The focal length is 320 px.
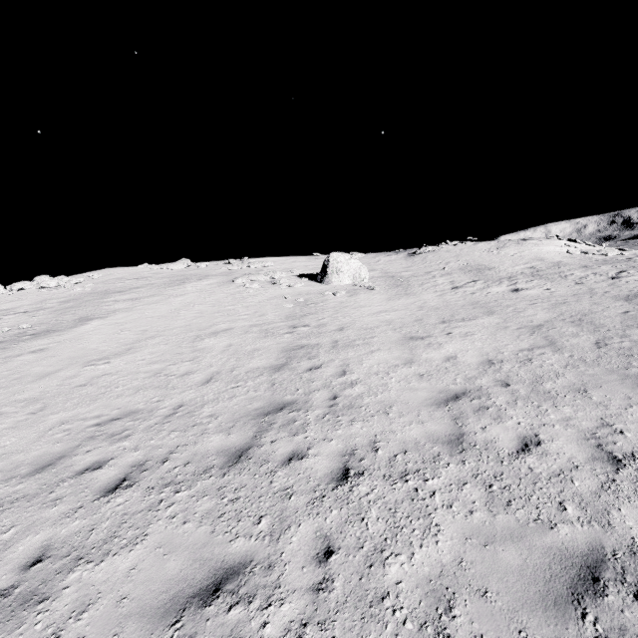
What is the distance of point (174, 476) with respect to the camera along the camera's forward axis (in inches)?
231

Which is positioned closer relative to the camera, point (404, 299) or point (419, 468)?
point (419, 468)

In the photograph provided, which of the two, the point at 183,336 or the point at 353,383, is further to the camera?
the point at 183,336

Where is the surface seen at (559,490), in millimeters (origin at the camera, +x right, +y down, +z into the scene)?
(3364, 2403, 4457)

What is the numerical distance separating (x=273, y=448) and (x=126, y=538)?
2.63 metres

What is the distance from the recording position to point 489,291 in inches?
678

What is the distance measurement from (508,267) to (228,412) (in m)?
24.1

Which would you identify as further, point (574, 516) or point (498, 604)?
point (574, 516)

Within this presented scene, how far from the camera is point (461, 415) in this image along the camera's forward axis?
6629 millimetres

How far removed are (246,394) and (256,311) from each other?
8.45 m

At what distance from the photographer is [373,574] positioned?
3.71 meters

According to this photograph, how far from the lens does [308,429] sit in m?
6.84

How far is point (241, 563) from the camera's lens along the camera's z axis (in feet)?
13.3

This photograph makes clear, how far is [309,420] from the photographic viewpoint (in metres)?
7.18

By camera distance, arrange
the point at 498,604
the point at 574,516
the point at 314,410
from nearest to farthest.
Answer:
1. the point at 498,604
2. the point at 574,516
3. the point at 314,410

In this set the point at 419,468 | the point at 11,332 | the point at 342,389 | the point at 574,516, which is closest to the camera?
the point at 574,516

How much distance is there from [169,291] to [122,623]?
66.5 ft

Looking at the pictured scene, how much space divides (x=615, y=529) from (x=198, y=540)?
527cm

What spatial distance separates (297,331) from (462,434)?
847 cm

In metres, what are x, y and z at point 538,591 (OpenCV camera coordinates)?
(2.27, 2.81, 3.29)

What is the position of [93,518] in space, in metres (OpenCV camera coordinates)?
(-3.61, 3.20, 5.11)

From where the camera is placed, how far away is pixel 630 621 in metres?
2.93

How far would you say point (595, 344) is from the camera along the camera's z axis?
361 inches
